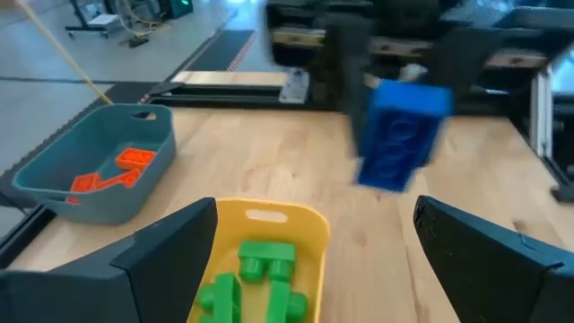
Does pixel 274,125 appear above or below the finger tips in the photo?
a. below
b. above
b
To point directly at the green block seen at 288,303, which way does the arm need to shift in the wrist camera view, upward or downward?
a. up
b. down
b
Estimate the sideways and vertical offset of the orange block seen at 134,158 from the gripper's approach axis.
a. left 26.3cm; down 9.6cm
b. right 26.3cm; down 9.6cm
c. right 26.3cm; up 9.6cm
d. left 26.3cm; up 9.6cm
a
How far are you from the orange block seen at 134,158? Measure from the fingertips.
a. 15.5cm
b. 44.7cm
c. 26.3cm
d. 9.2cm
b
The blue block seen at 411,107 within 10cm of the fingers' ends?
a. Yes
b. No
a
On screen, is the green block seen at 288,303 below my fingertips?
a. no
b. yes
b
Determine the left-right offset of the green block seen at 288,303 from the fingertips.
Left 1.2cm
